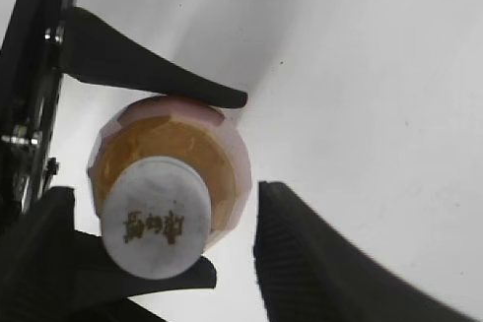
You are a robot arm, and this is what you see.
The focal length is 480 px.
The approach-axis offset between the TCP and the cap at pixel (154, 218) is 0.006 m.
